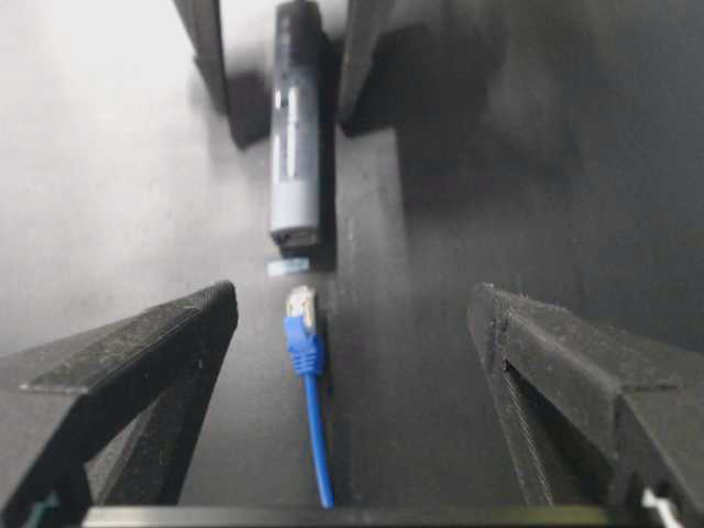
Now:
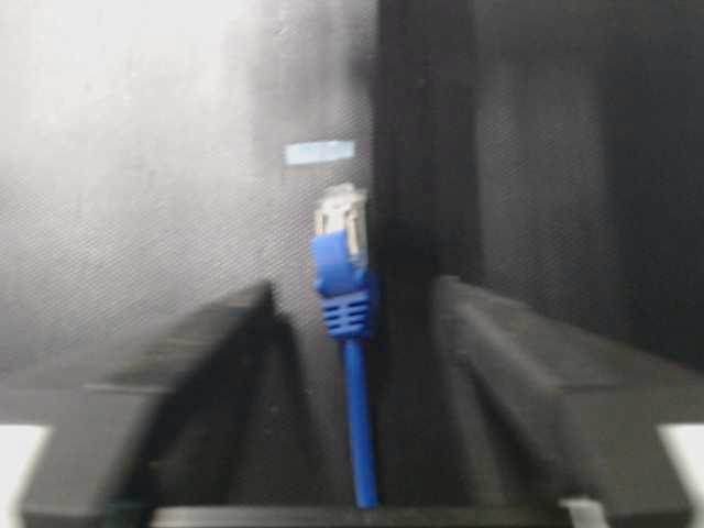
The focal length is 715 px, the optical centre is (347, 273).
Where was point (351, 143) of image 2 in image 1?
[307, 260]
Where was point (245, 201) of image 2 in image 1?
[245, 297]
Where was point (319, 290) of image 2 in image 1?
[288, 348]
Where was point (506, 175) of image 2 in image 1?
[395, 277]
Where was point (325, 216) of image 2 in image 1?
[291, 305]
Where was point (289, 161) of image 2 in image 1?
[270, 273]
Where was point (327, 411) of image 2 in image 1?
[294, 415]
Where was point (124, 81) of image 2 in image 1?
[171, 227]
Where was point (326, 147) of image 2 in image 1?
[291, 263]
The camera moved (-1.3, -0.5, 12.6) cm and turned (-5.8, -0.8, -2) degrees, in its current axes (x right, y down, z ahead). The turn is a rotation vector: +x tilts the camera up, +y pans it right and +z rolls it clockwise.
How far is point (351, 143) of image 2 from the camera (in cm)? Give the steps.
Same point in image 1: (307, 260)
Lens distortion: small
Without the rotation = (307, 260) rotated by (5.8, 0.8, 2) degrees = (319, 186)
Disparity in y = 186 - 143 = 43 px
Pixels from centre = 186 - 273 = -87 px
Depth = (focal length · move down - pixels from centre · move ahead) / disparity = (715 · (-0.5) - (-87) · 12.6) / 43 = (-357.5 - (-1096.2)) / 43 = 738.7 / 43 = 17.2 cm
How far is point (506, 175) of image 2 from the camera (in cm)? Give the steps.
Same point in image 1: (395, 277)
Lens distortion: small
Without the rotation = (395, 277) rotated by (5.8, 0.8, 2) degrees = (406, 206)
Disparity in x = 406 - 506 = -100 px
Pixels from centre = 406 - 347 = 59 px
Depth = (focal length · move right - pixels from centre · move ahead) / disparity = (715 · (-1.3) - 59 · 12.6) / (-100) = (-929.5 - 743.4) / (-100) = -1672.9 / (-100) = 16.7 cm
